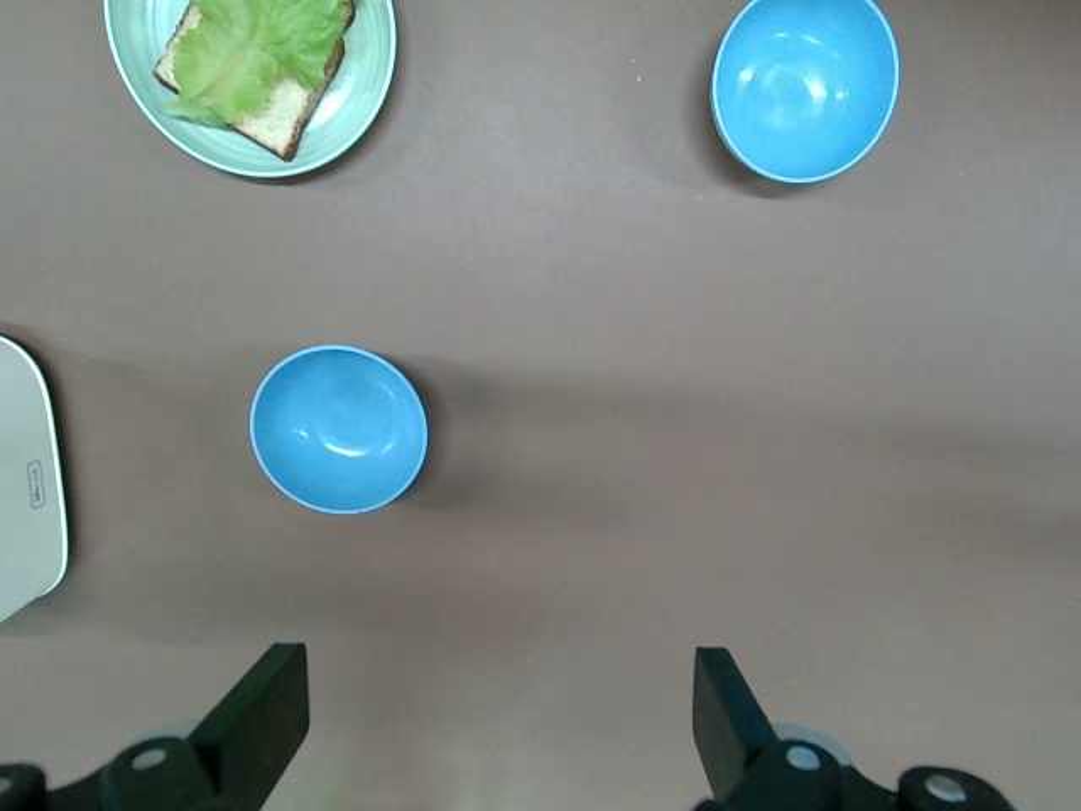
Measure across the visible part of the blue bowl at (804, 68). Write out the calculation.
Real span ≈ 13.2 cm
Opposite edges: (711, 91), (897, 91)
Span in pixels = 897 - 711 = 186 px
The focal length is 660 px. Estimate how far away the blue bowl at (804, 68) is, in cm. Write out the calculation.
Distance = focal length · real span / span in pixels = 660 · 13.2 / 186 = 46.8 cm
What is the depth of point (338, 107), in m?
0.490
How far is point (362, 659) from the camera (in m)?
0.610
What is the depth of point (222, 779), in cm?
11.1
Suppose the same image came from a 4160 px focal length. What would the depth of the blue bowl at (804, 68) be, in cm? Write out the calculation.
Distance = focal length · real span / span in pixels = 4160 · 13.2 / 186 = 295.2 cm
